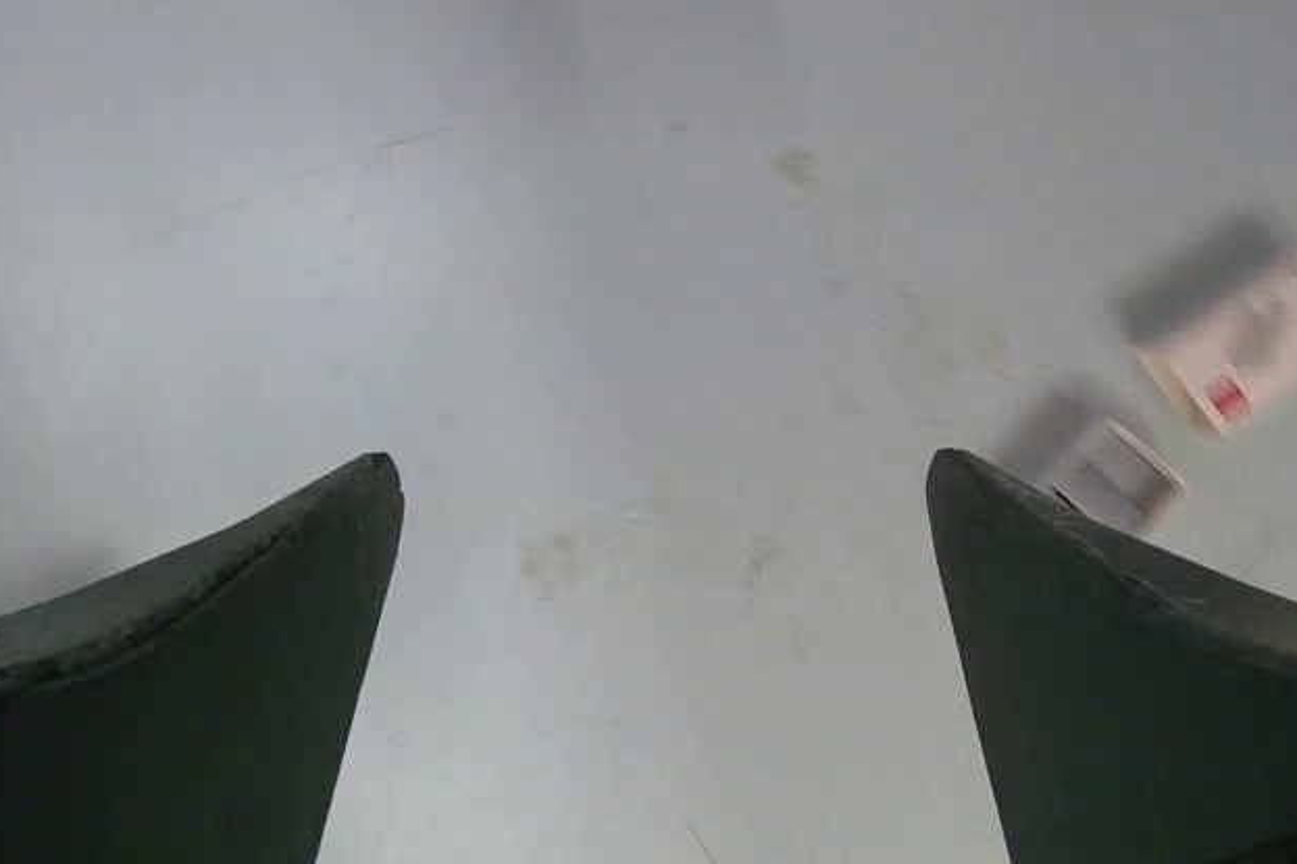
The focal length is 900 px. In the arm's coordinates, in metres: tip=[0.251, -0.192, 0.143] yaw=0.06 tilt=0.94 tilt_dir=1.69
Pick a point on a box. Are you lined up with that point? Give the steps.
Box: pixel (1275, 334)
Where the gripper would land if it went straight down: (700, 446)
Gap right in the image ≈ 0.167 m
Gap up in the image ≈ 0.033 m
Image right, in the arm's axes = (cos(yaw), sin(yaw)) = (cos(0.06), sin(0.06)) = (0.998, 0.060)
Image up, in the arm's axes = (-sin(yaw), cos(yaw)) = (-0.060, 0.998)
Move = gap right × image right + gap up × image up = 0.167 × (0.998, 0.060) + 0.033 × (-0.060, 0.998) = (0.165, 0.043) m
Target = tip + move = (0.251, -0.192) + (0.165, 0.043) = (0.416, -0.149) m
Distance to move = √(0.165² + 0.043²) = 0.171 m
Lined up (within 0.02 m)? 0.171 ≥ 0.02, so no
